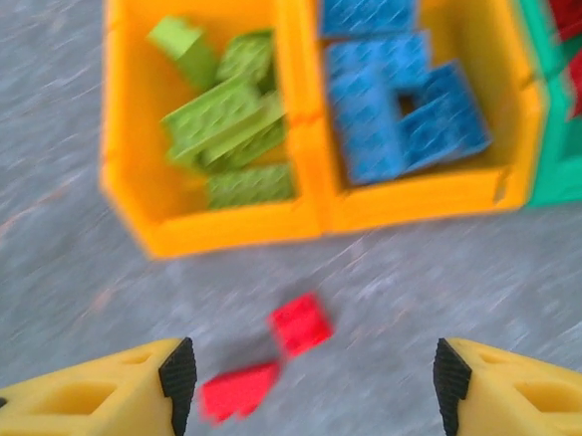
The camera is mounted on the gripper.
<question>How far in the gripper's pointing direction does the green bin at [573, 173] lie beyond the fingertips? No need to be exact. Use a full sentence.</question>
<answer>The approach-axis offset between the TCP and the green bin at [573, 173] is 14 cm.</answer>
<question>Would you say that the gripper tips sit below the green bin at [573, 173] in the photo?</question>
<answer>Yes.</answer>
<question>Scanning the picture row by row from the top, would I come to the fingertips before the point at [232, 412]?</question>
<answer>Yes.</answer>
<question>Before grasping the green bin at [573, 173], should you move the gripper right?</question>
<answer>yes</answer>
